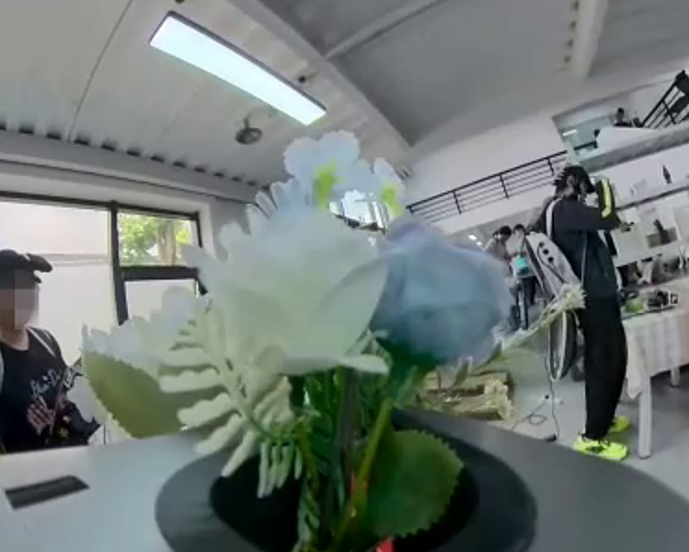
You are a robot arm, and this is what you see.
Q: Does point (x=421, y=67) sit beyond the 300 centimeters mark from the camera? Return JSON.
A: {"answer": false}
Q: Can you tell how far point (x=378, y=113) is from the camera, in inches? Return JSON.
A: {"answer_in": 86.0}
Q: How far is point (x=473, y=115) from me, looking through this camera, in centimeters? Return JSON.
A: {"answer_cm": 253.6}
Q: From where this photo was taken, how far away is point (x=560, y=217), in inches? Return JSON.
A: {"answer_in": 50.1}
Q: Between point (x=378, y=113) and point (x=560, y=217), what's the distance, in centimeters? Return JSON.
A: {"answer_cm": 166.8}
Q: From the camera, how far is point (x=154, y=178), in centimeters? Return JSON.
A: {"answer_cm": 231.2}
